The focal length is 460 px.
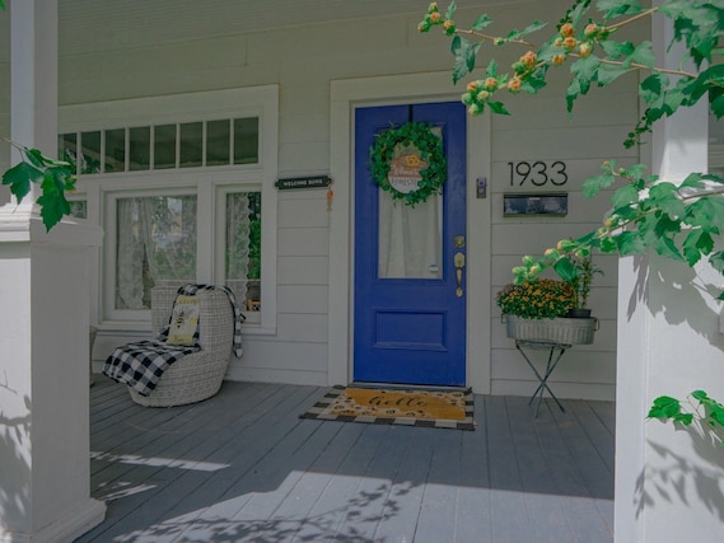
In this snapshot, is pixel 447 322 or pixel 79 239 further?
pixel 447 322

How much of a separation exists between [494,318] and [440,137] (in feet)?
4.44

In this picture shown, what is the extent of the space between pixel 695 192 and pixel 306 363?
2857 millimetres

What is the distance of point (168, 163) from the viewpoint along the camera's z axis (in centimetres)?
380

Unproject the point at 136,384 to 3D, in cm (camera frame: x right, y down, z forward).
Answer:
(-137, 69, 284)

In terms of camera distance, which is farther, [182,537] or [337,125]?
[337,125]

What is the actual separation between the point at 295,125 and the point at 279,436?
2274 mm

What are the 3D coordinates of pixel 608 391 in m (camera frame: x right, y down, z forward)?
(1.65, 0.80, 3.00)

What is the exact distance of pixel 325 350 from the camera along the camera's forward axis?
11.3 ft

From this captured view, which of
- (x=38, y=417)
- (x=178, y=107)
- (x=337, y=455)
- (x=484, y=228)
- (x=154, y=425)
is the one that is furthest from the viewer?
(x=178, y=107)

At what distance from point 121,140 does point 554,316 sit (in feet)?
12.0

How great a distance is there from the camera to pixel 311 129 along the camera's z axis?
3.49 meters

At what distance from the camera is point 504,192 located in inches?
124

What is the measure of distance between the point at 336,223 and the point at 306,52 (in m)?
1.33

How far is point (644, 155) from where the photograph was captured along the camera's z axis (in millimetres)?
2928

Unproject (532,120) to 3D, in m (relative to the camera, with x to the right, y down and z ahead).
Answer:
(1.18, -1.04, 3.12)

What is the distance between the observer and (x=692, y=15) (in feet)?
2.41

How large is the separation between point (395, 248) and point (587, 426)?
5.61 feet

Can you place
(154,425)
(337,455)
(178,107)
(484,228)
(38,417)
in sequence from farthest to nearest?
(178,107), (484,228), (154,425), (337,455), (38,417)

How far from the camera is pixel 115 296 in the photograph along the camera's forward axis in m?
3.99

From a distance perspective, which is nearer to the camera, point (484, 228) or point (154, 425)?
point (154, 425)

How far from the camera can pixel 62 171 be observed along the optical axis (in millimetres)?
1175

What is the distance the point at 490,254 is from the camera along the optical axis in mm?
3164
